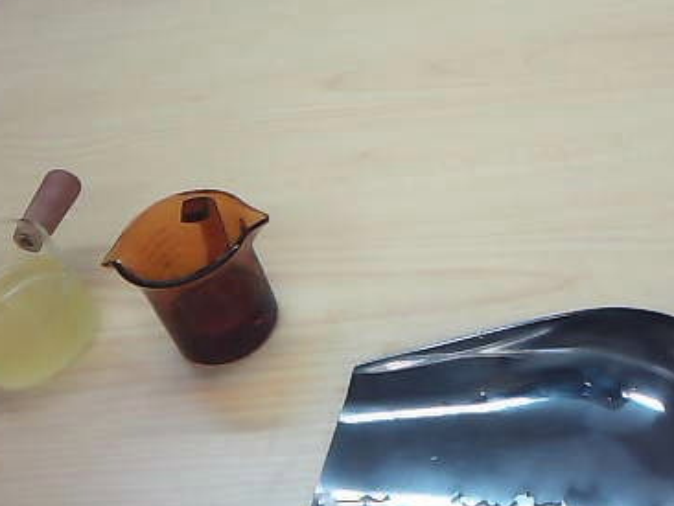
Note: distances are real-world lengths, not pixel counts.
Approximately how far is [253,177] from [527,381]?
0.743ft

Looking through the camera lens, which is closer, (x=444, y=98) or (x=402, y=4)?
(x=444, y=98)

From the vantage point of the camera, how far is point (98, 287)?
0.454m

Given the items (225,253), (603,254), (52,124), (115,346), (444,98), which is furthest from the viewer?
(52,124)

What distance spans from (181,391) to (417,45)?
283 mm

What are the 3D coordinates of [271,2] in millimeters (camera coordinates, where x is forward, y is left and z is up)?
(637, 50, 191)

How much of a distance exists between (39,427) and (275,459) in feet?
0.380

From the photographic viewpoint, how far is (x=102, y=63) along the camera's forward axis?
0.627 metres

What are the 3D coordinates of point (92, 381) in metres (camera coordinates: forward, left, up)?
(0.409, 0.112, -0.059)

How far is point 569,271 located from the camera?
38.3cm

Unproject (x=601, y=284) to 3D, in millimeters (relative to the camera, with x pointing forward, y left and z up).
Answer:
(374, -120, -15)

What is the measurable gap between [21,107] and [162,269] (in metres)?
0.283

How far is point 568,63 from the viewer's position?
0.496 metres

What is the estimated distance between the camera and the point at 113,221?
0.492m

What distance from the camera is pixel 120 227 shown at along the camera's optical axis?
0.486 meters

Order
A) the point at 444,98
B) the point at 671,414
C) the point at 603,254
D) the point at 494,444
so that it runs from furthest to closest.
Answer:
the point at 444,98
the point at 603,254
the point at 494,444
the point at 671,414

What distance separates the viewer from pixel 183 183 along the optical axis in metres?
0.502

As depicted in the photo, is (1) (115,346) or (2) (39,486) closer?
(2) (39,486)

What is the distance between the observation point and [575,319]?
314mm

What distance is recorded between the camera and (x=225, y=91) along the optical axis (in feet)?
1.845

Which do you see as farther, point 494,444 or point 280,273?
point 280,273

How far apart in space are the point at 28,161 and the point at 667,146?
1.282 ft

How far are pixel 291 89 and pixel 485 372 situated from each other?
0.276 m
